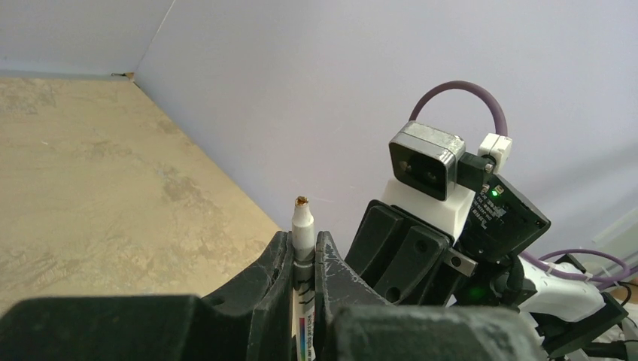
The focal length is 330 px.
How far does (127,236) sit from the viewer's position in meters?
0.468

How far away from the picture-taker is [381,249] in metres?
0.202

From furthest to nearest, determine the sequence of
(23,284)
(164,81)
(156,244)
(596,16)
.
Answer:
1. (164,81)
2. (596,16)
3. (156,244)
4. (23,284)

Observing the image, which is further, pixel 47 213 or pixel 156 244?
pixel 156 244

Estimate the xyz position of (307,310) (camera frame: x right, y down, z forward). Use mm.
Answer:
(-6, 46, 118)

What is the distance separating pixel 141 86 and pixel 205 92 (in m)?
0.182

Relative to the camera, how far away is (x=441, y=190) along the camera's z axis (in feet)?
0.665

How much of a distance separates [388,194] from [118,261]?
0.394 metres

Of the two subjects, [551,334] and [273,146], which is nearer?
[551,334]

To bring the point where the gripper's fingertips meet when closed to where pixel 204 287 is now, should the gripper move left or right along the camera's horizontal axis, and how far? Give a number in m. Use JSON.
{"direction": "left", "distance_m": 0.177}

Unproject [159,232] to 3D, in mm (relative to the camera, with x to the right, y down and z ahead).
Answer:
(-260, 77, 510)

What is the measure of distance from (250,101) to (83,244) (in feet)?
1.404

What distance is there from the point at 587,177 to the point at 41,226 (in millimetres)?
859

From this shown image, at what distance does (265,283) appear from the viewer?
0.276 feet

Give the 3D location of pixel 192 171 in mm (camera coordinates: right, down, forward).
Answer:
(-271, -25, 671)

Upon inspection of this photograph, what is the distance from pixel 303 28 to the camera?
0.651 meters

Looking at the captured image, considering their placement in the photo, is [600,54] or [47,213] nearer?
[47,213]

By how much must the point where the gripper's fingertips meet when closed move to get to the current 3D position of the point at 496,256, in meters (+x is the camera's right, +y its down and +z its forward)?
(0.138, 0.031, 0.095)

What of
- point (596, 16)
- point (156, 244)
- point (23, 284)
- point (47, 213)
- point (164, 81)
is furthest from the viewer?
point (164, 81)

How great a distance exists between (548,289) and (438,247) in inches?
10.56

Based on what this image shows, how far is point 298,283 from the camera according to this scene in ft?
0.379

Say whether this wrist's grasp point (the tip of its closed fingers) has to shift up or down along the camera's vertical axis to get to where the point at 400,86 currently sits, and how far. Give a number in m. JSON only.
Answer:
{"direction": "up", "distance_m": 0.213}

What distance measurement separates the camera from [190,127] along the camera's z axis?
2.530ft

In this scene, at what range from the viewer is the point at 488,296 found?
0.932ft

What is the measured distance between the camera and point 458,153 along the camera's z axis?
0.628 ft

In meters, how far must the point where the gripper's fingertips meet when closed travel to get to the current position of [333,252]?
0.038

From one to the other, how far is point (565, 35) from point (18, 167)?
0.857 m
